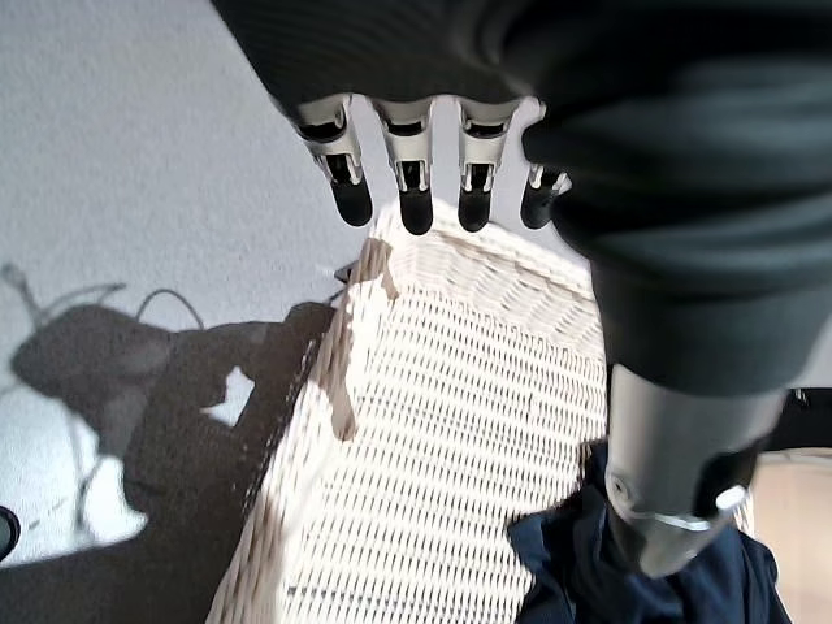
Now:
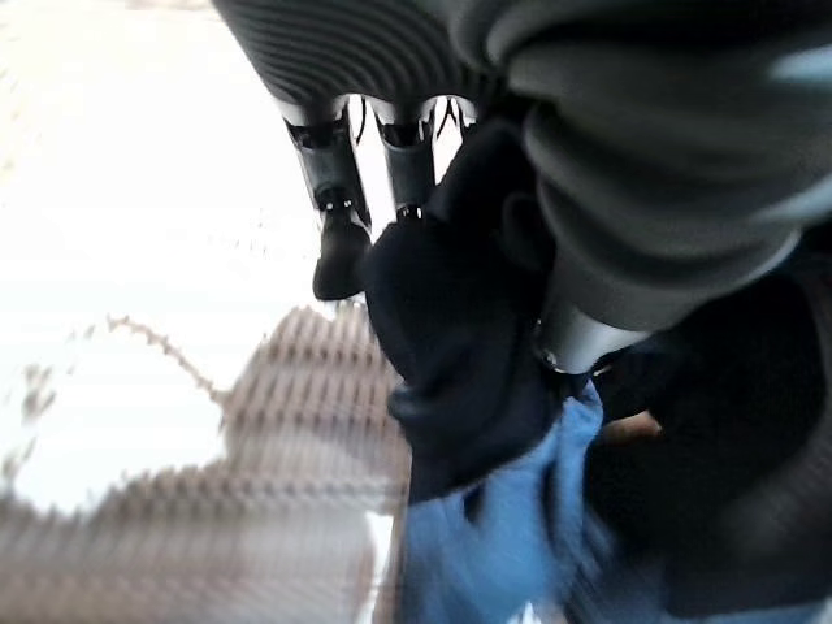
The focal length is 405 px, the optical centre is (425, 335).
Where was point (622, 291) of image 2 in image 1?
on the gripper
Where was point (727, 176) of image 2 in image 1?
on the gripper
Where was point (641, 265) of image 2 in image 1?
on the gripper
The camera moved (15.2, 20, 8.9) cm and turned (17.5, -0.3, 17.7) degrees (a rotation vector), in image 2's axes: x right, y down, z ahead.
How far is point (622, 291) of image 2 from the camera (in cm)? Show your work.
In image 1: it moves with the camera, so can't triangulate
Estimated depth ≈ 6.7 cm
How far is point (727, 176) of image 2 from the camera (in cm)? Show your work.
In image 1: it moves with the camera, so can't triangulate
Estimated depth ≈ 4.7 cm
